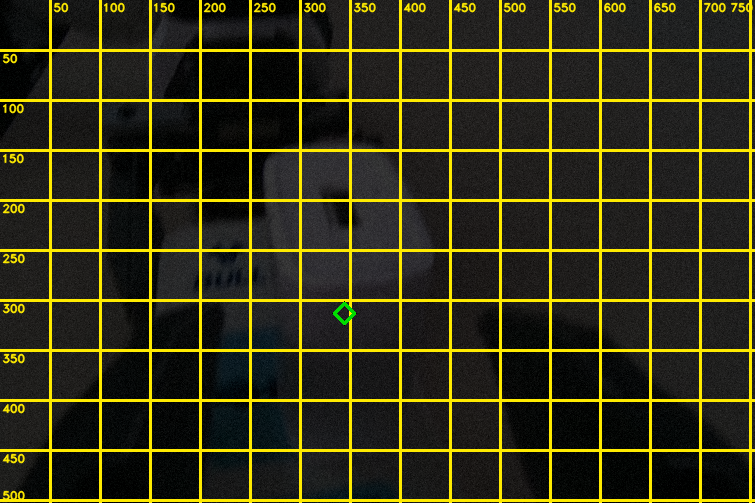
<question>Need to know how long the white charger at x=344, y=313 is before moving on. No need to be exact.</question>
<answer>Roughly 68 millimeters.</answer>
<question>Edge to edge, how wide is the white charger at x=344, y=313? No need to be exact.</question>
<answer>Roughly 27 millimeters.</answer>
